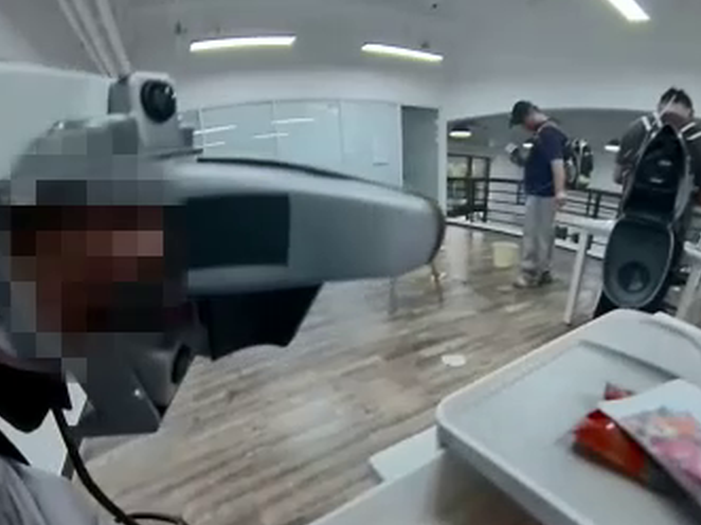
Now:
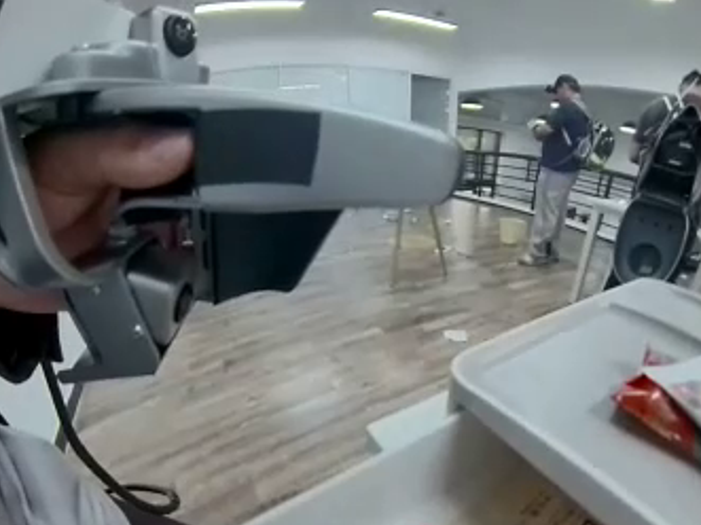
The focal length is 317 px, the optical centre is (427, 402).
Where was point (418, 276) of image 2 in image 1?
[415, 303]
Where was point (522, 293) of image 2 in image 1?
[517, 315]
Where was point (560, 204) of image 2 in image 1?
[548, 228]
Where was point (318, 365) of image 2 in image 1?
[321, 394]
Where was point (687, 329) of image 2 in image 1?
[650, 359]
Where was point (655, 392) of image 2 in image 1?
[609, 424]
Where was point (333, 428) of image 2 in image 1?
[337, 456]
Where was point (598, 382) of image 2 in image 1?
[564, 415]
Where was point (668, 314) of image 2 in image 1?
[634, 346]
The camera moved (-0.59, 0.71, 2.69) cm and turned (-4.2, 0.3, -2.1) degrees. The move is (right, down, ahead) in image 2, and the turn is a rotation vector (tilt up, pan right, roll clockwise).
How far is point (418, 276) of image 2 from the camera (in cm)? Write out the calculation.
Match in image 1: (415, 303)
Lens distortion: small
Without the rotation = (415, 303) rotated by (4.2, -0.3, 2.1) degrees = (417, 276)
Parallax in x = 417 − 418 = -1 px, too small to triangulate
Depth ≈ 234.7 cm
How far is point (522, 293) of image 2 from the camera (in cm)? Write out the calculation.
Match in image 1: (517, 315)
Lens distortion: small
Without the rotation = (517, 315) rotated by (4.2, -0.3, 2.1) degrees = (521, 293)
Parallax in x = 521 − 522 = -1 px, too small to triangulate
Depth ≈ 222.8 cm
